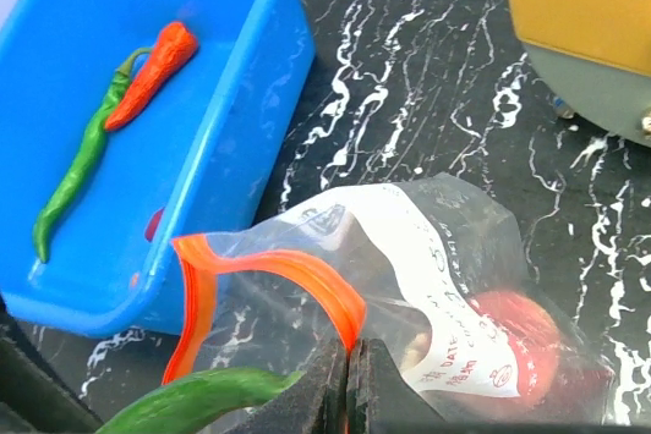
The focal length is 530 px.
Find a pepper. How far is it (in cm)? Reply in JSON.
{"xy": [92, 144], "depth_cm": 57.8}
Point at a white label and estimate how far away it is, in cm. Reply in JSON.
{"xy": [468, 364], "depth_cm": 16.3}
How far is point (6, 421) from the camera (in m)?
0.180
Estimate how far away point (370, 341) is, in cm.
14.3
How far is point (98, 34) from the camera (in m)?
0.591
